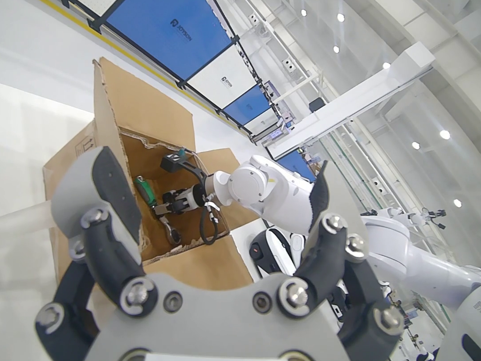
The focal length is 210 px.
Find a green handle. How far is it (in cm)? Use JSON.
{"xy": [142, 186], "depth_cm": 53.6}
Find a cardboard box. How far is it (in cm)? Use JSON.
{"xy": [138, 122], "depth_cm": 42.0}
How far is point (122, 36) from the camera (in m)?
2.325
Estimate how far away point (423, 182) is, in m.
6.955
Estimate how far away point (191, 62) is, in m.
3.075
